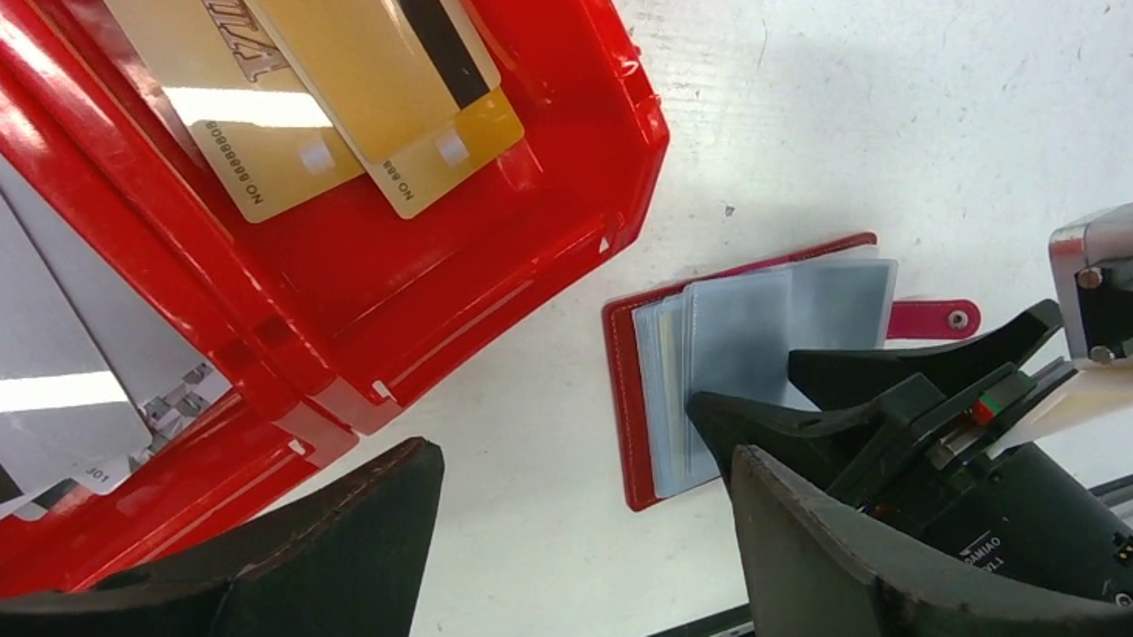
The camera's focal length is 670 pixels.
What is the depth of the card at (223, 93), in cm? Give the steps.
Physical span ≈ 3.3 cm
Endpoints: (183, 120), (281, 54)
Apparent span = √((281 - 183)² + (120 - 54)²) = 118 px
Depth = focal length × physical span / apparent span = 670 × 3.3 / 118 = 18.7 cm
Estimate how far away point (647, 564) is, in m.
0.34
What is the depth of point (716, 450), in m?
0.29
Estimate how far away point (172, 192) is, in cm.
13.6
